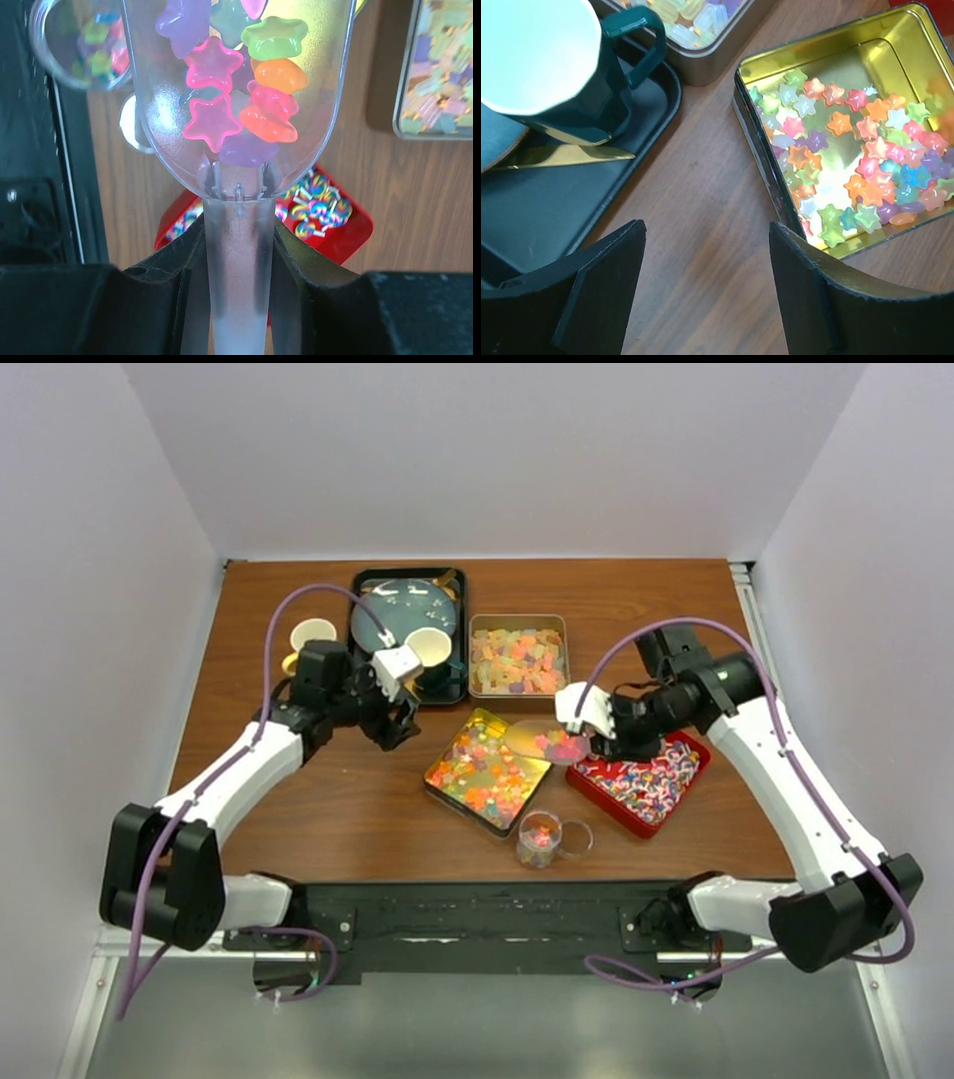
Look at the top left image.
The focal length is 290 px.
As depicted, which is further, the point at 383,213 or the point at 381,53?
the point at 383,213

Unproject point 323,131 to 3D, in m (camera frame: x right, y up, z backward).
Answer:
(0.025, 0.016, -0.091)

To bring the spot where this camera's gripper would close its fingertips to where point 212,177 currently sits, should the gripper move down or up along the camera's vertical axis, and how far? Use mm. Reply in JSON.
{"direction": "up", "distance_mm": 19}

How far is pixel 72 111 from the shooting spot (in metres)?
0.300

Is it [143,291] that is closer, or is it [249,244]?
[143,291]

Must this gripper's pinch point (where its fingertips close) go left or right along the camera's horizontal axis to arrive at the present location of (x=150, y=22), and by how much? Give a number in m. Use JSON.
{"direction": "left", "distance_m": 0.022}

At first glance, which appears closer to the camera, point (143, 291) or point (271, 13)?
point (143, 291)

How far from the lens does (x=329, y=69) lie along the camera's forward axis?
0.275 ft

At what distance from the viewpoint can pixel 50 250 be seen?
325mm

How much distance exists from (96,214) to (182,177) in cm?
29.2

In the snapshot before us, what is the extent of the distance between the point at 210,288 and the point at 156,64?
7.8 cm

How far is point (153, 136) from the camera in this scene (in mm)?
85

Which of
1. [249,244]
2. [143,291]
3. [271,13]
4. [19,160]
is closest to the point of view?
[143,291]

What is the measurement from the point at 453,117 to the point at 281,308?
374mm

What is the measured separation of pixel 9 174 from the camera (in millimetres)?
302

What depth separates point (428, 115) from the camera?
34.2 centimetres

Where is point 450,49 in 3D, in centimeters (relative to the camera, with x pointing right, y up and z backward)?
(23.4, 14.9, -32.3)

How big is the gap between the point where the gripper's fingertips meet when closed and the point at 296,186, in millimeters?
206

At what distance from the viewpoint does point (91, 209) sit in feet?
1.093

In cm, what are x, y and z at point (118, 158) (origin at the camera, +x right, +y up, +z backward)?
(-13.7, 2.7, -31.9)

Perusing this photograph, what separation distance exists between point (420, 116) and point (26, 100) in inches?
16.92

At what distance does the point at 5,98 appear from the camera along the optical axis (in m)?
0.282

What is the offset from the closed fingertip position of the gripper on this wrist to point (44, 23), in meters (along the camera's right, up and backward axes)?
(-0.123, 0.117, -0.031)

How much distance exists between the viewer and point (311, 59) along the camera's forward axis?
0.082 meters

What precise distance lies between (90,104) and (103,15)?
0.318ft

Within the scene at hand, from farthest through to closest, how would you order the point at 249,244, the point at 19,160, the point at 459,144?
the point at 459,144 → the point at 19,160 → the point at 249,244

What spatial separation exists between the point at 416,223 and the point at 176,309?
42.9 centimetres
